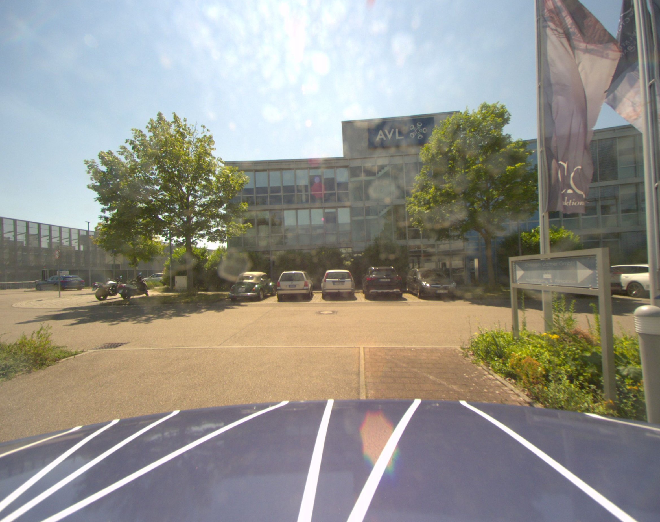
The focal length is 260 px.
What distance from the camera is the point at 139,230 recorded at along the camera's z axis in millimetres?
13118

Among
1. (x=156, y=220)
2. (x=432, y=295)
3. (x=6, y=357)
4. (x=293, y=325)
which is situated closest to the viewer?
(x=6, y=357)

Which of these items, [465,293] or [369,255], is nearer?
[465,293]

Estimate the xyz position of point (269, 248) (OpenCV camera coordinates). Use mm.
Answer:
(-5341, -1082, 22606)

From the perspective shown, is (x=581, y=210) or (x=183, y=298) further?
(x=183, y=298)

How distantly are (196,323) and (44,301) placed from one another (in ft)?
45.7

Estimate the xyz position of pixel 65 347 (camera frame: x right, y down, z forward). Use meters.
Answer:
(-6.18, 2.03, 5.95)

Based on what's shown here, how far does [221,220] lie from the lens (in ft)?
47.0

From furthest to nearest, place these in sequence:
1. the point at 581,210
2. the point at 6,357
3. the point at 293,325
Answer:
the point at 293,325, the point at 6,357, the point at 581,210

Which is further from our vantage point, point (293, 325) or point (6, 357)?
point (293, 325)

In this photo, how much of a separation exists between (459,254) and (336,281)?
15506mm

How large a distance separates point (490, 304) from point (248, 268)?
48.7 ft

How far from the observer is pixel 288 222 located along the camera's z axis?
23.1m

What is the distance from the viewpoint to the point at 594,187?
4178 mm

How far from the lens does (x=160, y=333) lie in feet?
23.4

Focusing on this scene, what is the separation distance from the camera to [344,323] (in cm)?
812

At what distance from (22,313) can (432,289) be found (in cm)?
1789

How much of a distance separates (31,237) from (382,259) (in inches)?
1857

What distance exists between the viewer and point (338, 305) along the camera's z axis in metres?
11.6

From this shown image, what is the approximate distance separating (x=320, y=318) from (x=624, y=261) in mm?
21543

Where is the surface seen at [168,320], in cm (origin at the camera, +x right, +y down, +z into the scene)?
(-562, 208, 889)

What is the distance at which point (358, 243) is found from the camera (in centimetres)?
2279

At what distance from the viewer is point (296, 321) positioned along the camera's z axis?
851 centimetres
